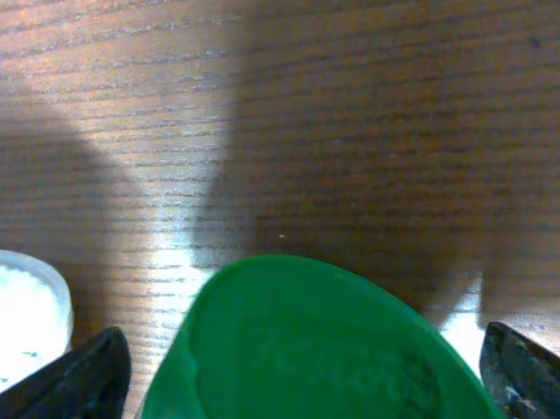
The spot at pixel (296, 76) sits 93 mm from the camera.
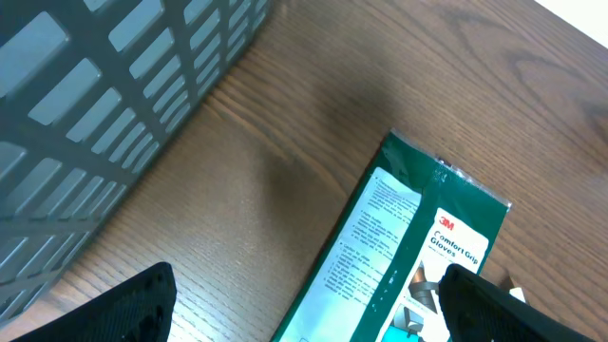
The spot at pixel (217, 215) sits 266 mm from the camera.
